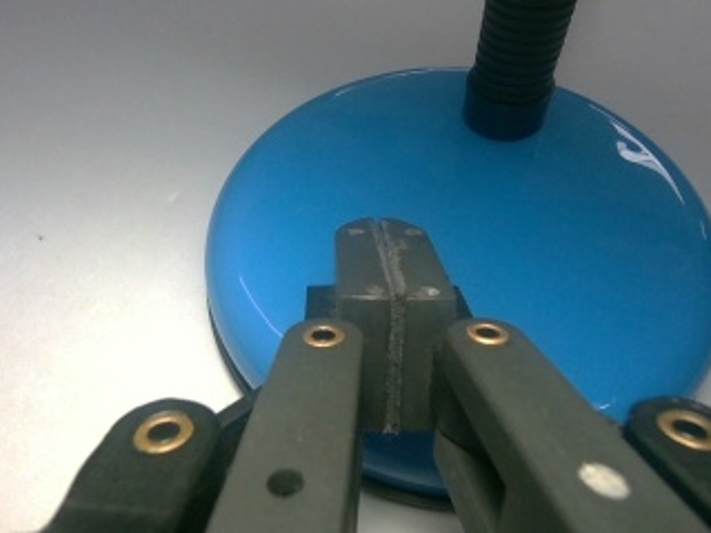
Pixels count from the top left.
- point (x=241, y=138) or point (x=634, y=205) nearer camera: Point (x=634, y=205)
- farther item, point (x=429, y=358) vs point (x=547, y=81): Point (x=547, y=81)
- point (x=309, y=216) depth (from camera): 12.9cm
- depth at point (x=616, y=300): 11.4cm
